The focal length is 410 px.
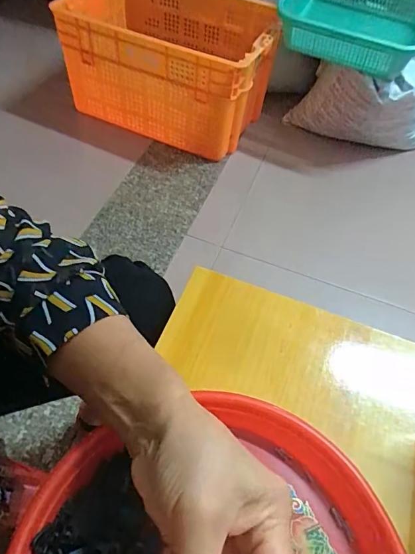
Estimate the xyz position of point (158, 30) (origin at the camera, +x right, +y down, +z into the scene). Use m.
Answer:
(-0.168, -0.833, 1.407)

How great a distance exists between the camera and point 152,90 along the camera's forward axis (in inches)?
47.15

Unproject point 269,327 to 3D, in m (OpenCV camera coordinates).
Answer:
(0.057, 0.046, 0.383)

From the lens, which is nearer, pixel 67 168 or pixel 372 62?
pixel 372 62

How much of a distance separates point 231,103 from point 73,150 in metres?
0.569

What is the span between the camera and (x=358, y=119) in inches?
53.48

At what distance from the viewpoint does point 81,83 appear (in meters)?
1.266

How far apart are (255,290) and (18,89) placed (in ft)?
5.476

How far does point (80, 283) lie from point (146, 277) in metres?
0.123

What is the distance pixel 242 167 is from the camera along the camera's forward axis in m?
1.507

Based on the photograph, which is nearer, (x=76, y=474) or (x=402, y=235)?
(x=76, y=474)

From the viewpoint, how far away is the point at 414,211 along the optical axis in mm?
1606

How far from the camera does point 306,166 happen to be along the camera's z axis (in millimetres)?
1456

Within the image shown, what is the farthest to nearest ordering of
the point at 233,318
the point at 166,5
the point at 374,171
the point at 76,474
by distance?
the point at 374,171 > the point at 166,5 > the point at 233,318 > the point at 76,474

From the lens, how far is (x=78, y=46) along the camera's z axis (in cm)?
115.4

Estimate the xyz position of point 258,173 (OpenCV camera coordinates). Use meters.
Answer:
(0.178, -0.365, 1.473)

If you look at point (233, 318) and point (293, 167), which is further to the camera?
point (293, 167)

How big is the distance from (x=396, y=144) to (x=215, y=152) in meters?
0.637

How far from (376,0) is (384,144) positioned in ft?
1.425

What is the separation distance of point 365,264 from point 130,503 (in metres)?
1.777

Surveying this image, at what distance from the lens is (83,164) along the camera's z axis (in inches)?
54.63

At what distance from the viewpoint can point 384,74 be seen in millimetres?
1218

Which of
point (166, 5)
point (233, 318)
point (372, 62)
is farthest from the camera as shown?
point (166, 5)
